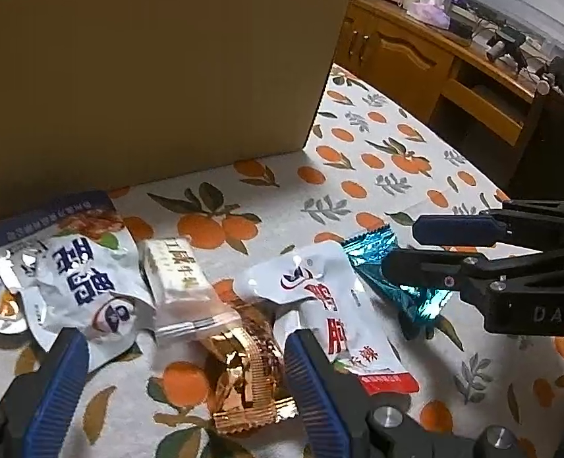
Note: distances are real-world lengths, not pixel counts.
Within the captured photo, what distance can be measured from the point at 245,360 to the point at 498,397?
150mm

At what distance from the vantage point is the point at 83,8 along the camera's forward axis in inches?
5.14

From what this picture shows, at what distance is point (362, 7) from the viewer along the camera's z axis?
1.371 meters

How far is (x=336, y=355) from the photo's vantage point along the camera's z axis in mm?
168

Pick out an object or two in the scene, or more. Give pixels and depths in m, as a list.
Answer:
- gold wrapper [244, 375]: 0.138 m
- cream bar [182, 279]: 0.162 m
- teal foil packet [373, 256]: 0.226 m
- open cardboard box [60, 91]: 0.150 m
- white-and-blue pouch [86, 283]: 0.144 m

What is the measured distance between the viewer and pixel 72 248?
0.510 feet

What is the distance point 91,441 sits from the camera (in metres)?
0.118

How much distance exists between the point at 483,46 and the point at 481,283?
5.246 ft

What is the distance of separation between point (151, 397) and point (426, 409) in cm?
12.5

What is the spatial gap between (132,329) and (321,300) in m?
0.084

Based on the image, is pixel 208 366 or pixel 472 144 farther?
pixel 472 144

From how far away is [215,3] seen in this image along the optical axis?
0.555 feet

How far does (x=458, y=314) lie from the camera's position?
223mm

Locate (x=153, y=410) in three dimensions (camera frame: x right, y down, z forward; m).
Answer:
(-0.045, 0.069, 0.135)

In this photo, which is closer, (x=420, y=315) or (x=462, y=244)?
(x=420, y=315)

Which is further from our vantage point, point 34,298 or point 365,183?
point 365,183

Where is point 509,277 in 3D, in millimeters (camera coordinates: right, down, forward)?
(103, 20, 159)

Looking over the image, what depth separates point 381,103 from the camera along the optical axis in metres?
0.420
